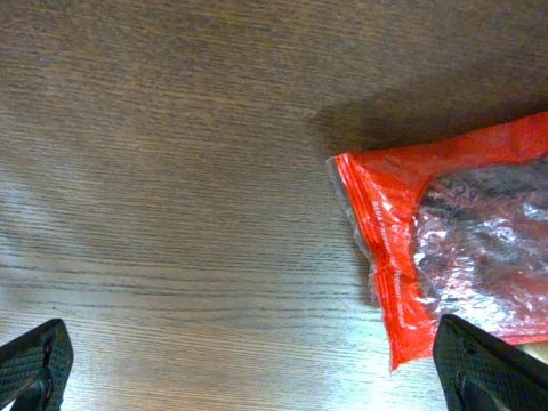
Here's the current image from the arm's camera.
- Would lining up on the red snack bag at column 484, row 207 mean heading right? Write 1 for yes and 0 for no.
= 1
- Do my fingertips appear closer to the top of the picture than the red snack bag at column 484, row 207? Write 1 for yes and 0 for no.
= 0
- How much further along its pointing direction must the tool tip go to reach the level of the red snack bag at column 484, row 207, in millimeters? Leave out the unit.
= 52
